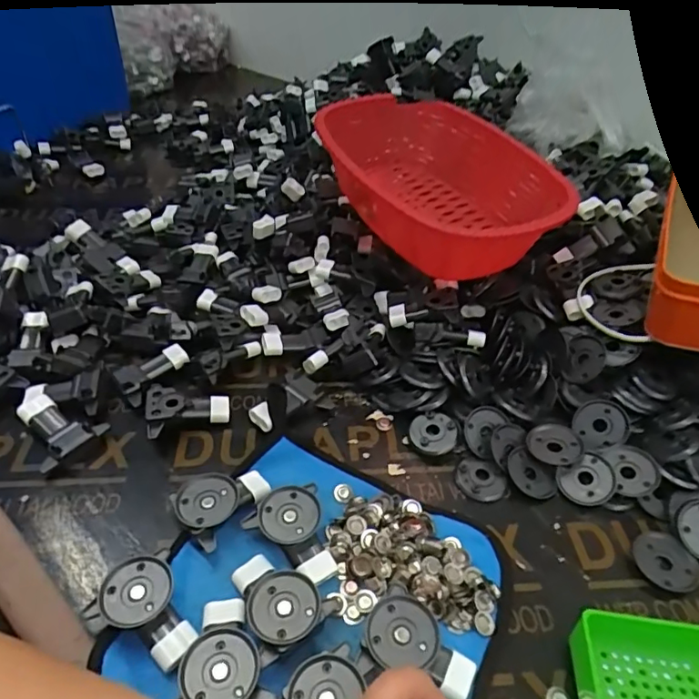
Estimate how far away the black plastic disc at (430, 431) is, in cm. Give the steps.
Edges: (408, 434), (458, 434)
Actual span ≈ 4.2 cm
Span in pixels = 458 - 408 = 50 px
Focal length ≈ 540 px
Distance = focal length × actual span / span in pixels = 540 × 4.2 / 50 = 45.4 cm
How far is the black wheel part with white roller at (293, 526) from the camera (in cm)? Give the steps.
Edges: (257, 504), (338, 569)
Actual span ≈ 7.1 cm
Span in pixels = √((338 - 257)² + (569 - 504)²) = 104 px
Distance = focal length × actual span / span in pixels = 540 × 7.1 / 104 = 36.9 cm
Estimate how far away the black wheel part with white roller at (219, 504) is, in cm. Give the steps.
Edges: (191, 534), (255, 470)
Actual span ≈ 6.6 cm
Span in pixels = √((255 - 191)² + (534 - 470)²) = 91 px
Distance = focal length × actual span / span in pixels = 540 × 6.6 / 91 = 39.2 cm
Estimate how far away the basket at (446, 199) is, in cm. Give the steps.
Edges: (325, 106), (516, 263)
Actual span ≈ 25.8 cm
Span in pixels = √((516 - 325)² + (263 - 106)²) = 247 px
Distance = focal length × actual span / span in pixels = 540 × 25.8 / 247 = 56.4 cm
